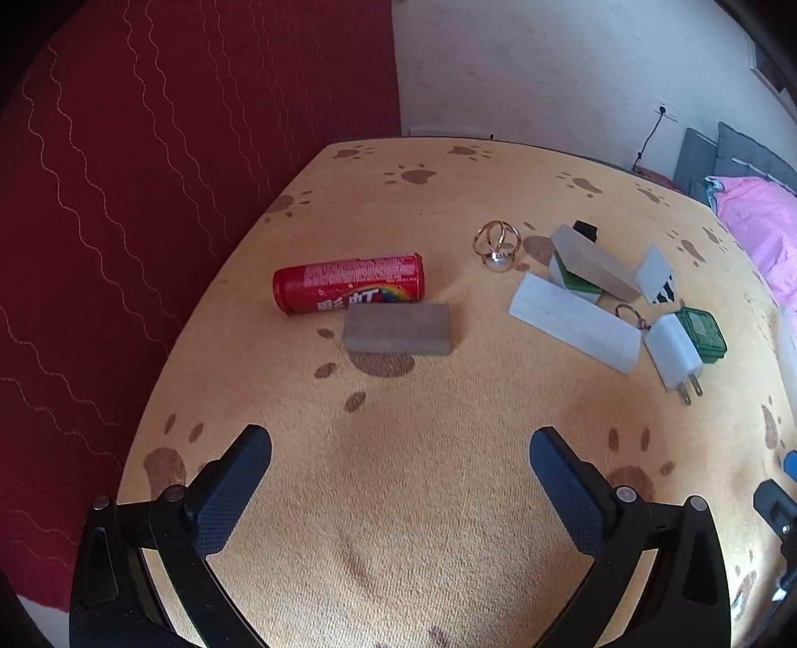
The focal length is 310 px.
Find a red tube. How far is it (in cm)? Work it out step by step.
Pixel: (349, 289)
Opposite edges: (345, 260), (350, 303)
Apparent size = sqrt((350 - 345)**2 + (303 - 260)**2) = 43 px
Physical size ~ 2.5 cm
Distance from the camera = focal length * physical size / apparent size = 310 * 2.5 / 43 = 18.0 cm
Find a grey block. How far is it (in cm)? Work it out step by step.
Pixel: (399, 329)
Opposite edges: (344, 327), (451, 328)
Apparent size = sqrt((451 - 344)**2 + (328 - 327)**2) = 107 px
Physical size ~ 6.0 cm
Distance from the camera = focal length * physical size / apparent size = 310 * 6.0 / 107 = 17.4 cm
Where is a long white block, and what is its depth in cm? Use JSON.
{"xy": [573, 321], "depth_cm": 16.2}
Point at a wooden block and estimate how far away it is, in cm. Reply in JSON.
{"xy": [596, 266], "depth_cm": 15.4}
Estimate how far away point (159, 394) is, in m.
0.16
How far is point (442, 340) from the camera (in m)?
0.16
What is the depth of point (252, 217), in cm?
28.6
